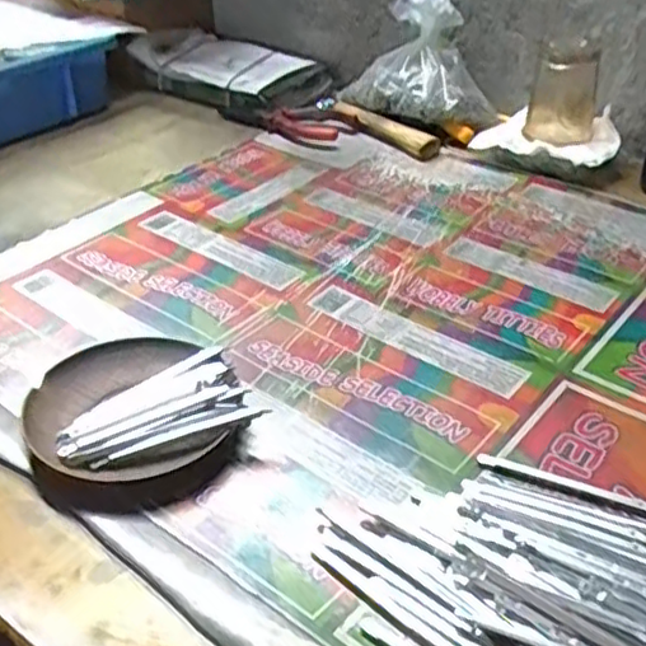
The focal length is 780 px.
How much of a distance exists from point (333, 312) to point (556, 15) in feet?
1.194

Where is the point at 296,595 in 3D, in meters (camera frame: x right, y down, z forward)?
(-0.012, 0.121, 0.343)

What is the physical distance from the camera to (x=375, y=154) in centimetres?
71.0

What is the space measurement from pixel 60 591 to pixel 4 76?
0.523 m

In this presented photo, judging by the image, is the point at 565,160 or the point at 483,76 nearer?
the point at 565,160

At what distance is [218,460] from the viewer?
1.333 ft

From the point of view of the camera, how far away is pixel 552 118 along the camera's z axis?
0.674 m

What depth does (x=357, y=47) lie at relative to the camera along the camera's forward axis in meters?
0.816

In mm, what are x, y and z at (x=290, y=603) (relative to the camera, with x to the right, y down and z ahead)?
(-14, 123, 340)

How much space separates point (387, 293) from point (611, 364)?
6.02 inches

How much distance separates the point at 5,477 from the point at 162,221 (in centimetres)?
26.8

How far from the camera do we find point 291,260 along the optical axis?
0.573 metres

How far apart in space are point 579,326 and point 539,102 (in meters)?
0.263

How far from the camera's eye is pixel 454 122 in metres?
0.719

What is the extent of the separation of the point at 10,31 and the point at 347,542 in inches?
28.41

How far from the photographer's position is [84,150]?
0.736m

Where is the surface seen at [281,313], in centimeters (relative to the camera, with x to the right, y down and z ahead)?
(-2.8, -0.6, 52.0)

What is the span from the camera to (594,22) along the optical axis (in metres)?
0.664

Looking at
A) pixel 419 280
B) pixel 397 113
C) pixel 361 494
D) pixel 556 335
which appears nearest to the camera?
pixel 361 494

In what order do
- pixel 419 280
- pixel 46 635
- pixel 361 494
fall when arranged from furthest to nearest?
pixel 419 280
pixel 361 494
pixel 46 635

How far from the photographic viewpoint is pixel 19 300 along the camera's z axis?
0.529 m

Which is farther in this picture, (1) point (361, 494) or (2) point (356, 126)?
(2) point (356, 126)

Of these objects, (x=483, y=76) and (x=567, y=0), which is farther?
(x=483, y=76)
